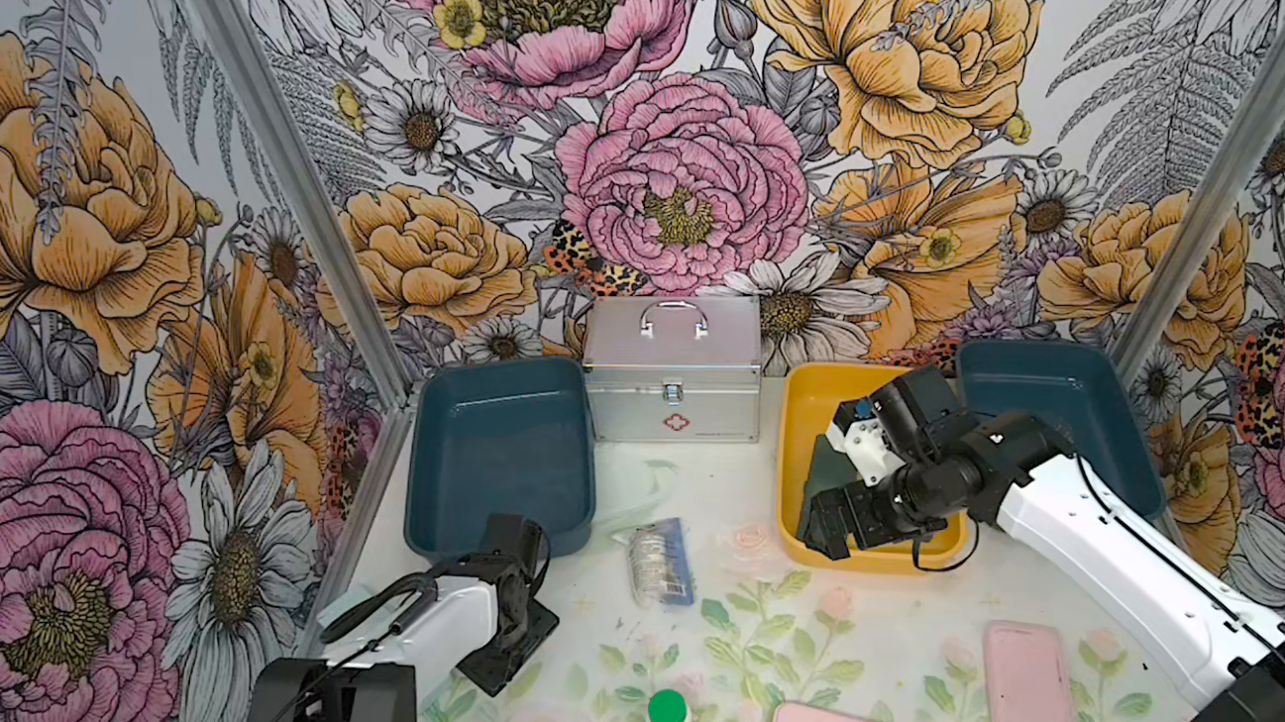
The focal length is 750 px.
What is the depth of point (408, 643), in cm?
52.9
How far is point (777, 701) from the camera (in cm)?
89.6
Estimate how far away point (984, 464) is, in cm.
55.8
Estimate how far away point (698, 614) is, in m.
0.978
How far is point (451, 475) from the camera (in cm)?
113.6
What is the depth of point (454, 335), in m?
1.205
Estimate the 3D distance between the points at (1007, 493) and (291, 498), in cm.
88.4
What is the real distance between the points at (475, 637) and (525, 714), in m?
0.302
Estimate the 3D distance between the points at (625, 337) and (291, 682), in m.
0.711
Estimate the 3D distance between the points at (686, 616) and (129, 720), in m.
0.576
